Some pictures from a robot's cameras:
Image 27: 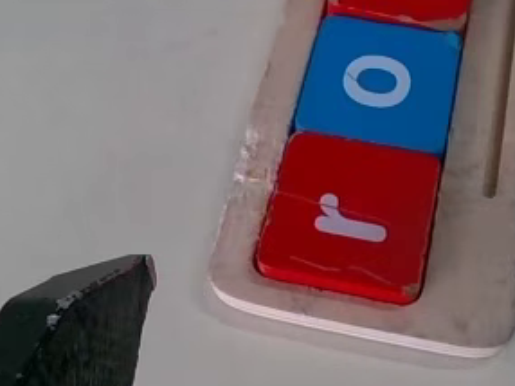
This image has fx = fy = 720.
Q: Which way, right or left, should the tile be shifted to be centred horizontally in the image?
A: left
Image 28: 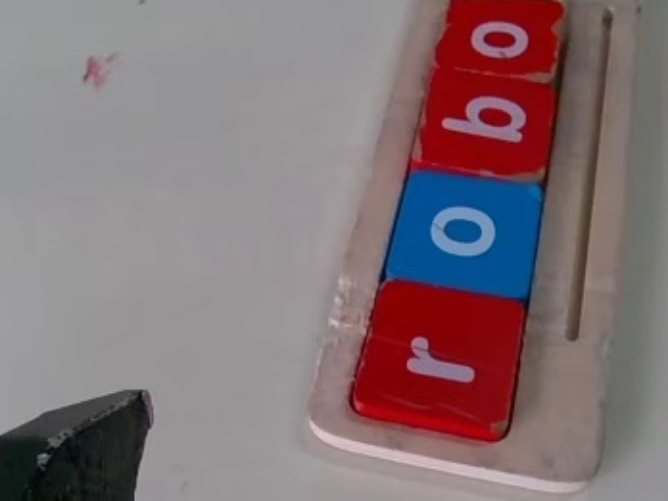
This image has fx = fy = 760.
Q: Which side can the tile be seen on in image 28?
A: right
